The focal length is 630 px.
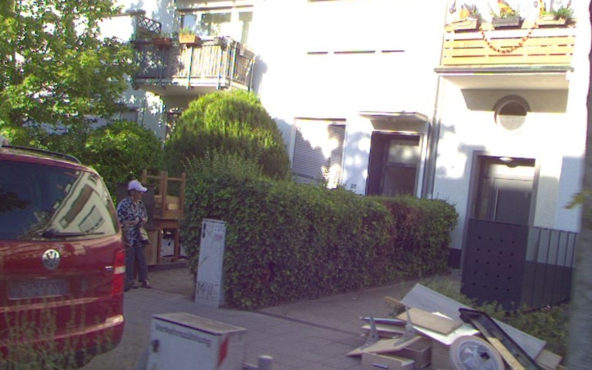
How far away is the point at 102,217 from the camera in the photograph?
4.46 meters

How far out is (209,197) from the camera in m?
8.19

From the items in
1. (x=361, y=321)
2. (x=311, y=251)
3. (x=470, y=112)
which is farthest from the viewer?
(x=470, y=112)

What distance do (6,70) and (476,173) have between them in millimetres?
10744

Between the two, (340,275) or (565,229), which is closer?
(340,275)

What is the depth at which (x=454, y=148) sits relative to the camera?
566 inches

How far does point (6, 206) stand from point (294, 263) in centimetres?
497

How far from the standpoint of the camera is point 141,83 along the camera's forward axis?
18428mm

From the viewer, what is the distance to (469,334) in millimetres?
5976

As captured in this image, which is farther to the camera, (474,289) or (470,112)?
(470,112)

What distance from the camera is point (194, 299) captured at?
8549mm

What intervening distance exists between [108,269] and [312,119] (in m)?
12.6

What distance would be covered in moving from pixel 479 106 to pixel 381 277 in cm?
524

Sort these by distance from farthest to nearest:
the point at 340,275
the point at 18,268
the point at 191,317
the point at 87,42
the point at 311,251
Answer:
the point at 87,42 → the point at 340,275 → the point at 311,251 → the point at 191,317 → the point at 18,268

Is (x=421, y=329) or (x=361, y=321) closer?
(x=421, y=329)

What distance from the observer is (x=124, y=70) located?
17036mm

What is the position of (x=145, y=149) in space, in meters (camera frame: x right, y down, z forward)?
(-3.98, -0.87, 17.22)

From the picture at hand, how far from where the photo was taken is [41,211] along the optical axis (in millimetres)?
4043

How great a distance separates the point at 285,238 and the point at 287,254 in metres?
0.25

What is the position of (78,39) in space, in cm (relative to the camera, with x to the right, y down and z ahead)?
(-538, -346, 1635)

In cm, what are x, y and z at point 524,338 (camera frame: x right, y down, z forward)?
(229, 148, 615)

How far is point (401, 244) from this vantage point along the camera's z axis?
12137 millimetres

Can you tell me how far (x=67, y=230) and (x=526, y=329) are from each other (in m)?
4.63
